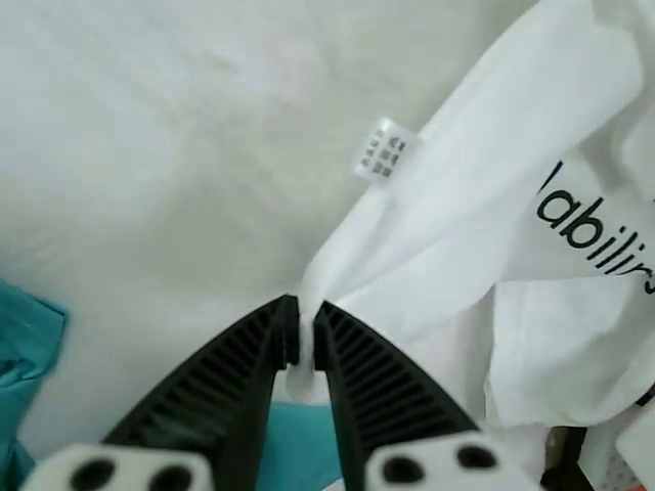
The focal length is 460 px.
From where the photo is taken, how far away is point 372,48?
14.7 cm

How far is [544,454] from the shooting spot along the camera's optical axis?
0.246 metres

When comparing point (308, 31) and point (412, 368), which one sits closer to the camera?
point (412, 368)

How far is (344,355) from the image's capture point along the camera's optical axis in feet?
0.350

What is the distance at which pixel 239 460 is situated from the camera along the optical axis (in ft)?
0.284

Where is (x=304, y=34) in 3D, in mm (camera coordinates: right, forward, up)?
(-7, 143, 66)

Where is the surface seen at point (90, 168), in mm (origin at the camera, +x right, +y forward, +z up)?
(-80, 156, 27)

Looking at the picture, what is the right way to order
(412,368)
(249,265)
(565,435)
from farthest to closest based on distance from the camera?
(565,435), (249,265), (412,368)

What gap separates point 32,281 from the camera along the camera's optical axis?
174 millimetres

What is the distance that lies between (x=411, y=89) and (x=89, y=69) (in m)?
0.102

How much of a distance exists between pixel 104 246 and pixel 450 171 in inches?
4.94

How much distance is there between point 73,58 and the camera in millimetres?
141

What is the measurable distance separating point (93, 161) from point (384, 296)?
0.110 metres

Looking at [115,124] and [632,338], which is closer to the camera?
[115,124]

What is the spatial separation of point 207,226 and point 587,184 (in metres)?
0.137

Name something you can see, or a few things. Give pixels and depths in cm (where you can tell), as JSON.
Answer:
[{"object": "small sewn label", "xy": [384, 153]}, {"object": "white shirt", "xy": [481, 235], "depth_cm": 16.8}]

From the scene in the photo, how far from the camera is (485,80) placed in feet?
0.469

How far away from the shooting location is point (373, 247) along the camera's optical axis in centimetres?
15.5
